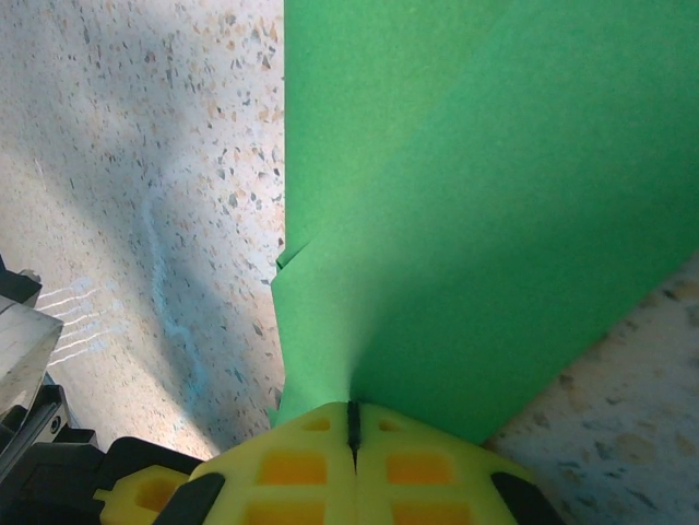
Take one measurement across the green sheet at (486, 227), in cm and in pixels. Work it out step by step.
True size ≈ 5.9 cm
Edges: (486, 36), (486, 436)
Size in the image = 436 - 36 = 400 px
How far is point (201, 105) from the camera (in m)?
0.100
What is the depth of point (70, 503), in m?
0.112
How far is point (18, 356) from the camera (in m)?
0.079
